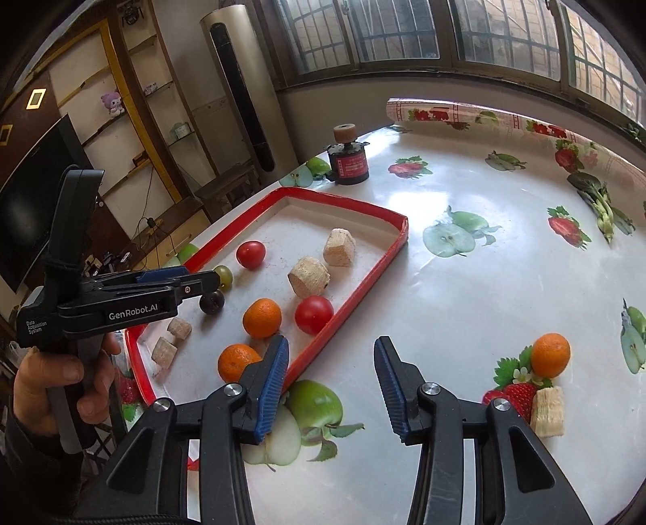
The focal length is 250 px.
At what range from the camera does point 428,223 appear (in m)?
0.27

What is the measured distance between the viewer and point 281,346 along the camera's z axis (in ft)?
0.35

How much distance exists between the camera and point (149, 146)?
1297mm

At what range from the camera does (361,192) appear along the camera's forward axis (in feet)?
1.13

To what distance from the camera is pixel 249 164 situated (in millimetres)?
1909

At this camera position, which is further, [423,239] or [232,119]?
[232,119]

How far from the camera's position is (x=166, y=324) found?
0.25 m

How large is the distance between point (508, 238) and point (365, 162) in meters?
0.23

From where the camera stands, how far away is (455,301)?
196 millimetres

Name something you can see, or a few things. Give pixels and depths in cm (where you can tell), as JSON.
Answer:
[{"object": "lone orange", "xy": [550, 355]}, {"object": "fruit-print tablecloth", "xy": [464, 303], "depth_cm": 19.2}, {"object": "pale chunk", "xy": [548, 411]}]

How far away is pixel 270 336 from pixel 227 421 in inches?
6.07

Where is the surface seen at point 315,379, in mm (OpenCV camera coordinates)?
(-11, 78, 181)

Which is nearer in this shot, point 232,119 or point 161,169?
point 161,169

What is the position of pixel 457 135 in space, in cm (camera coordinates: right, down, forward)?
(27.4, -30.6, 41.6)

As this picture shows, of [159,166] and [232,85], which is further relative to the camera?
[159,166]

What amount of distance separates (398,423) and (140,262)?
5.943ft

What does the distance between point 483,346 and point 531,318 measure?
0.192 ft

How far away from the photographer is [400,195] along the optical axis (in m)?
0.32
